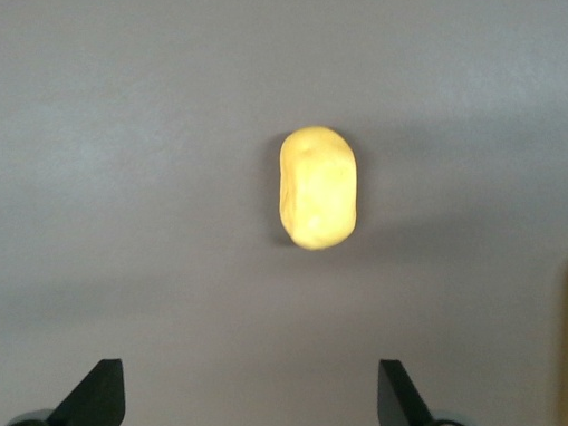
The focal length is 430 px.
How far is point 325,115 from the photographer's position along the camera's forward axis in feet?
1.167

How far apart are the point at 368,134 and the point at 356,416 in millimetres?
258

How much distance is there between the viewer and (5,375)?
384mm

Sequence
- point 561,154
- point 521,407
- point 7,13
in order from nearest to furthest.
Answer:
point 7,13, point 561,154, point 521,407

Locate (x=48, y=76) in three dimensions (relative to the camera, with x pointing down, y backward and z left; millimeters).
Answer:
(-110, -345, 189)

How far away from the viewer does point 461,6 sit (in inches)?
13.56

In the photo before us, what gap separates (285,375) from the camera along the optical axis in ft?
1.280

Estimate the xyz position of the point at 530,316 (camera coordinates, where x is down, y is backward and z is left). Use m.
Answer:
(0.093, -0.387, -0.222)

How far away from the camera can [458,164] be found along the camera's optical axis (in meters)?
0.364

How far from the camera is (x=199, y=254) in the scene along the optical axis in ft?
1.217

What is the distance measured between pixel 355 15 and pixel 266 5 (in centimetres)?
7.1

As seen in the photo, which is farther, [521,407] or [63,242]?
[521,407]

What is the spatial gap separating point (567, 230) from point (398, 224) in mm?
148

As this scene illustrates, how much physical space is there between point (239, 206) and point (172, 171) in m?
0.063

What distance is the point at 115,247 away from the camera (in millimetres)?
368

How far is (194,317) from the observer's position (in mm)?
379

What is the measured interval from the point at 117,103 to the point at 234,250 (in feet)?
0.505

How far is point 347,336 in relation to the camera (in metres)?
0.386

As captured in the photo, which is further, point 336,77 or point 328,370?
point 328,370

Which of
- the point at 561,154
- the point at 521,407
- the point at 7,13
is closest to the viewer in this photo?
the point at 7,13

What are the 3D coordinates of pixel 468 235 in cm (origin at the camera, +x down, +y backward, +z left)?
(2.0, -37.4, -15.9)

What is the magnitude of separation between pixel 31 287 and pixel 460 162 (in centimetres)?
38.4

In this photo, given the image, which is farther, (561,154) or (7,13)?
(561,154)
